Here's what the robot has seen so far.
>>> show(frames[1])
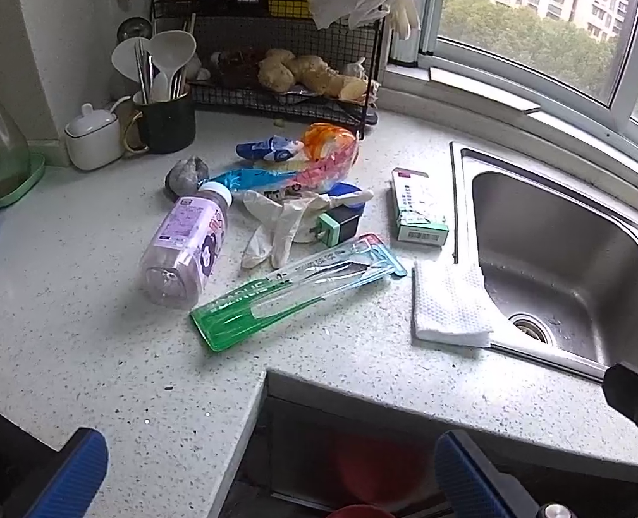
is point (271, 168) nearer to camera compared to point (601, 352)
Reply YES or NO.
YES.
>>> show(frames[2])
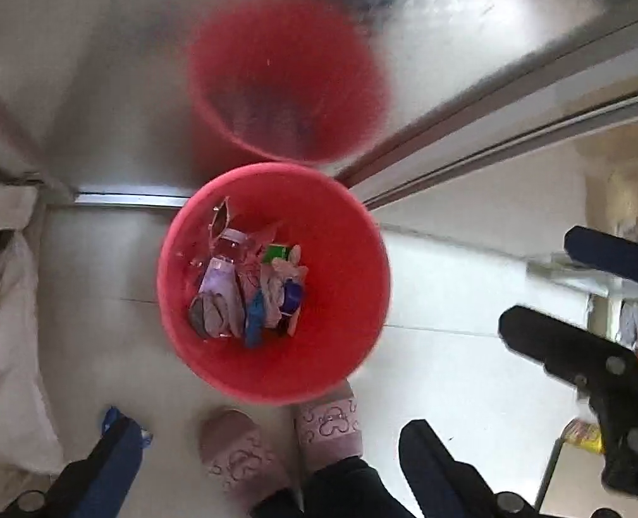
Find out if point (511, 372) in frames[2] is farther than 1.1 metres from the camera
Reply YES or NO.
NO.
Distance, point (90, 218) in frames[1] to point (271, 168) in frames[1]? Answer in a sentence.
Going straight from point (90, 218) in frames[1] to point (271, 168) in frames[1] covers 0.224 metres.
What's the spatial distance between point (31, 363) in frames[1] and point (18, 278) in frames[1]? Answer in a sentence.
Measured in 3D, the distance from point (31, 363) in frames[1] to point (18, 278) in frames[1] is 0.123 metres.
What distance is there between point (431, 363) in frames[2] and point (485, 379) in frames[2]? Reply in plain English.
Straight-line distance, point (431, 363) in frames[2] to point (485, 379) in frames[2]: 0.146 metres.
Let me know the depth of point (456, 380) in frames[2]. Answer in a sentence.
The photo places point (456, 380) in frames[2] at a depth of 0.638 metres.
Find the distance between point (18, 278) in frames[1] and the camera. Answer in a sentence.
The camera is separated from point (18, 278) in frames[1] by 0.343 metres.
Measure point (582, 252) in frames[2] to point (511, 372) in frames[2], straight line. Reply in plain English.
Straight-line distance, point (582, 252) in frames[2] to point (511, 372) in frames[2]: 0.678 metres.
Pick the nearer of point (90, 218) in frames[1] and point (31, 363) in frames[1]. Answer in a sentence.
In the comparison between point (90, 218) in frames[1] and point (31, 363) in frames[1], the closer to the camera is point (31, 363) in frames[1].
